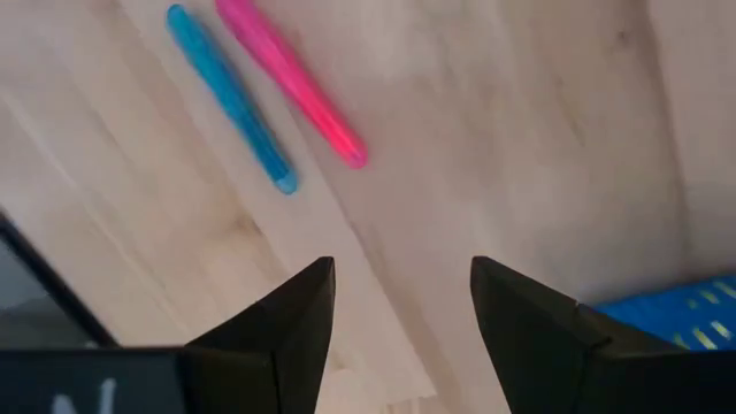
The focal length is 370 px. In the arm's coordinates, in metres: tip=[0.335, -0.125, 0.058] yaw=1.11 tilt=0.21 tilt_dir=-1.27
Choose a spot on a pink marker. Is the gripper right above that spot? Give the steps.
Pink marker: pixel (257, 35)
Spot straight below the gripper: (416, 183)
Offset right in the image ~ -0.065 m
Offset up in the image ~ 0.061 m
Image right, in the arm's axes = (cos(yaw), sin(yaw)) = (cos(1.11), sin(1.11)) = (0.445, 0.896)
Image up, in the arm's axes = (-sin(yaw), cos(yaw)) = (-0.896, 0.445)
Move = offset right * image right + offset up * image up = -0.065 * (0.445, 0.896) + 0.061 * (-0.896, 0.445) = (-0.084, -0.031) m
Goal = tip + move = (0.335, -0.125) + (-0.084, -0.031) = (0.251, -0.156) m
Distance to move = sqrt((-0.084)**2 + (-0.031)**2) = 0.090 m
Lined up (within 0.02 m)? 0.090 >= 0.02, so no
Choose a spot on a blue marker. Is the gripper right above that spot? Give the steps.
Blue marker: pixel (205, 58)
Spot straight below the gripper: (416, 183)
Offset right in the image ~ -0.090 m
Offset up in the image ~ 0.053 m
Image right, in the arm's axes = (cos(yaw), sin(yaw)) = (cos(1.11), sin(1.11)) = (0.445, 0.896)
Image up, in the arm's axes = (-sin(yaw), cos(yaw)) = (-0.896, 0.445)
Move = offset right * image right + offset up * image up = -0.090 * (0.445, 0.896) + 0.053 * (-0.896, 0.445) = (-0.088, -0.057) m
Goal = tip + move = (0.335, -0.125) + (-0.088, -0.057) = (0.247, -0.182) m
Distance to move = sqrt((-0.088)**2 + (-0.057)**2) = 0.105 m
Lined up (within 0.02 m)? 0.105 >= 0.02, so no
